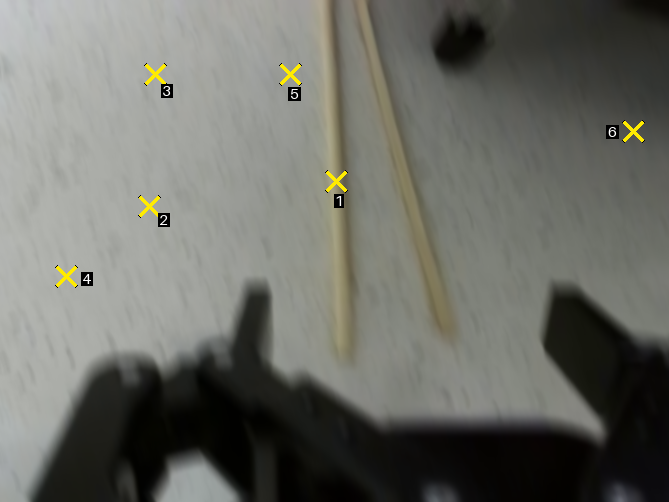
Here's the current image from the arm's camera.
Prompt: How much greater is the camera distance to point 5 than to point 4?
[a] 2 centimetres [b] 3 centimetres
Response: [b] 3 centimetres

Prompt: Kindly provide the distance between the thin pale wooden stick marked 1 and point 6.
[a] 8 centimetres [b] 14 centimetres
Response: [b] 14 centimetres

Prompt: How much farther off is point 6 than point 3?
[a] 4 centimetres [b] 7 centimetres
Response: [a] 4 centimetres

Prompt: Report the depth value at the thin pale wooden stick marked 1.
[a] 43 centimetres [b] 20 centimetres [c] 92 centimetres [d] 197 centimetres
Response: [b] 20 centimetres

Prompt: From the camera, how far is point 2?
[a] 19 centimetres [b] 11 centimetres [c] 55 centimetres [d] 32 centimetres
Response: [a] 19 centimetres

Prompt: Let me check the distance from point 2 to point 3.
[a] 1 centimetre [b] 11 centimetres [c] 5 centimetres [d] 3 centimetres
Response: [c] 5 centimetres

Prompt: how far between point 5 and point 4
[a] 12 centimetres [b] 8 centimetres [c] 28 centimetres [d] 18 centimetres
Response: [a] 12 centimetres

